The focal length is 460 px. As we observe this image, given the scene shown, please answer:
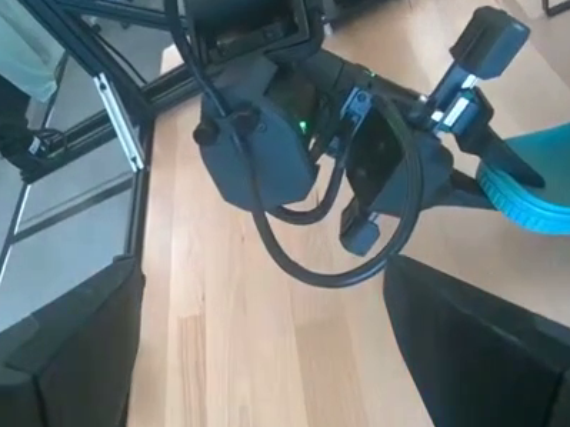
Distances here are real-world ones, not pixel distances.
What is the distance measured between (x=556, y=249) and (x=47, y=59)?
140.04 inches

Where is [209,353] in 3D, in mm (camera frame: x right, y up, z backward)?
(-74, -134, -443)

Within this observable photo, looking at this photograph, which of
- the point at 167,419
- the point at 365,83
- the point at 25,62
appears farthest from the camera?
the point at 25,62

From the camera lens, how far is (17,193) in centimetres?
249.1

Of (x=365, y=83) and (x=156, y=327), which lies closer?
(x=365, y=83)

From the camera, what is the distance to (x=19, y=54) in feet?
9.800

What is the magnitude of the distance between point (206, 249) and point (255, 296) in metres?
0.095

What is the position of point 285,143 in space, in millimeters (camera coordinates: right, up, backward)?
(-1, 37, -248)

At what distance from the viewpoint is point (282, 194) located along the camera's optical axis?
269 mm

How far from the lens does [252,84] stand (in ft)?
0.776

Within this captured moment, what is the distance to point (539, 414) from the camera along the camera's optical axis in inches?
2.66

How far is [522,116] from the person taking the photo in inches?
17.24

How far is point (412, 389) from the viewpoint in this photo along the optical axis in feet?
1.166

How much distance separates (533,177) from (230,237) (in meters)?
0.295

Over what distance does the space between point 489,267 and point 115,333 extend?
1.155 feet

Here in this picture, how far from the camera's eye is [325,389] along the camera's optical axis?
381 mm

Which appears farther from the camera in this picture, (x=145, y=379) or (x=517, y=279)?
(x=145, y=379)

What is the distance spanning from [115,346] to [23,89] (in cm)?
363.0

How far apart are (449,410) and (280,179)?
0.610 feet

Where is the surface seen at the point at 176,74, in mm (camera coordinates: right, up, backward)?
(-173, 221, -719)

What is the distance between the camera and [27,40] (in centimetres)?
298.9

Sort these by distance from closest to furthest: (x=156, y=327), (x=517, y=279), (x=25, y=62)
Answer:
1. (x=517, y=279)
2. (x=156, y=327)
3. (x=25, y=62)

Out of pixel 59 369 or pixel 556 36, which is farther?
pixel 556 36
